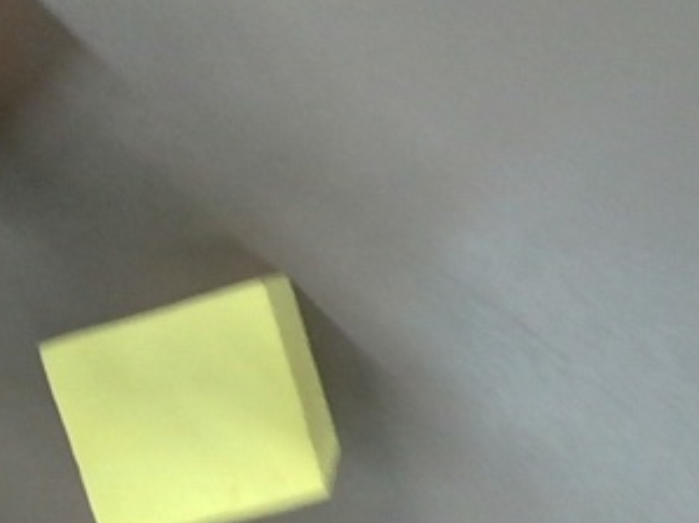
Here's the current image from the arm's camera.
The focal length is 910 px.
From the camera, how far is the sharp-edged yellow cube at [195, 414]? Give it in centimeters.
23.8 cm
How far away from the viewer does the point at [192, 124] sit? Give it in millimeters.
297 mm
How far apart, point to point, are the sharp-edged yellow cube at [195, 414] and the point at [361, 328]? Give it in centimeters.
7.5 cm
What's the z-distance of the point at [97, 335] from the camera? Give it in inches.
9.4 in
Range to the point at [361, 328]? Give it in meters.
0.296 m
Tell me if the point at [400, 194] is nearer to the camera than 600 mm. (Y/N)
Y
